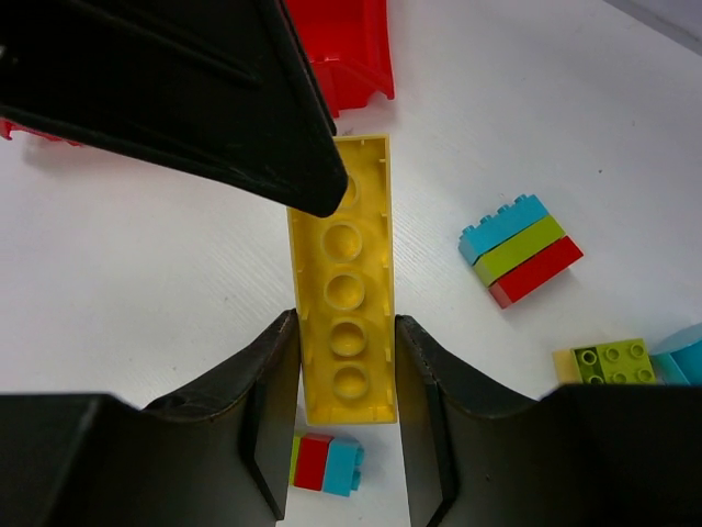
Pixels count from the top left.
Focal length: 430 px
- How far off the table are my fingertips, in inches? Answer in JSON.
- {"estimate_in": 7.6}
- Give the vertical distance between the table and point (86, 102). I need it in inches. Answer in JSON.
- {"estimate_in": 10.8}
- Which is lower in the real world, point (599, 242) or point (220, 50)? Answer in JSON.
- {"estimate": "point (599, 242)"}
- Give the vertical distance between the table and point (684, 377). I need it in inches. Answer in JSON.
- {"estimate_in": 1.7}
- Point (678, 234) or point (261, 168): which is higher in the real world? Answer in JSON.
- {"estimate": "point (261, 168)"}
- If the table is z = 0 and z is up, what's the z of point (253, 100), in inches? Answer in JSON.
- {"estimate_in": 10.4}
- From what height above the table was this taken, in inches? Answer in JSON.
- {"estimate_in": 13.4}
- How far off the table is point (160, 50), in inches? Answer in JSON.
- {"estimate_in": 10.9}
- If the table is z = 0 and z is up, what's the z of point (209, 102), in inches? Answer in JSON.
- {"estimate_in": 10.5}
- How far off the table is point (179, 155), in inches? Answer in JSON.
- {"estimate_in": 10.2}
